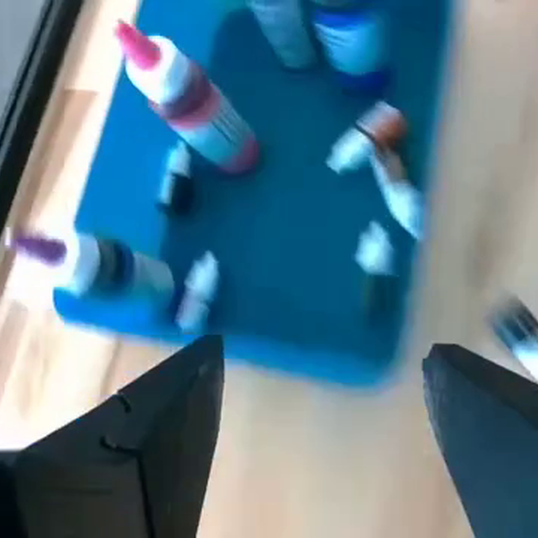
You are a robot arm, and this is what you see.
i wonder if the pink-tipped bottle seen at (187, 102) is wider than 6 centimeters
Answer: Nope.
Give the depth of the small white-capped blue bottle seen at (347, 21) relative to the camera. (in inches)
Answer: 10.2 inches.
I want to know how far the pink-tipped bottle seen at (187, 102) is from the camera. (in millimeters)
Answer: 260 millimeters.
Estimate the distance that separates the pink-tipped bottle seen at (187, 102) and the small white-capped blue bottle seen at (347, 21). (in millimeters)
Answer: 96 millimeters.
